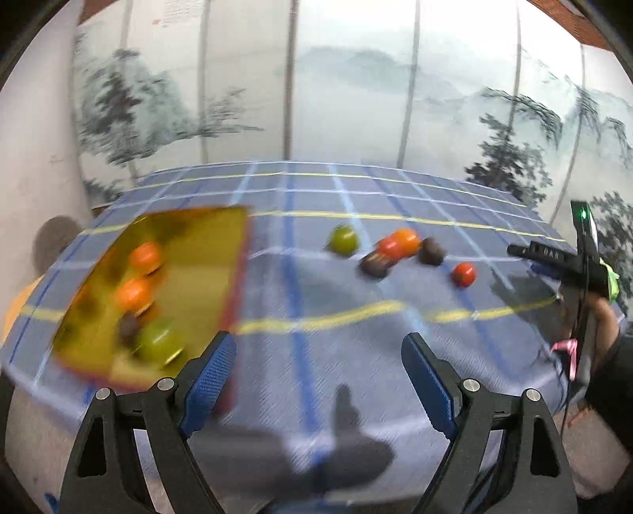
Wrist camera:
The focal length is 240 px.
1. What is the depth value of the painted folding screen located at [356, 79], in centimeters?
74.8 cm
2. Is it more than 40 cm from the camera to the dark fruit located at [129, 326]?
no
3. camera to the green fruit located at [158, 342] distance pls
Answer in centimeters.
15.7 cm
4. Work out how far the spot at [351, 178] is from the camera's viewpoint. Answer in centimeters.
56.6 cm
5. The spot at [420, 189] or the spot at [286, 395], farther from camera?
the spot at [420, 189]
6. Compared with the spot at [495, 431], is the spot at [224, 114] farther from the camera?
yes
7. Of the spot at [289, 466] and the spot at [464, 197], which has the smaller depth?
the spot at [289, 466]
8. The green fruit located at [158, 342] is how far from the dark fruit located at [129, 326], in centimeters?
4.3 cm
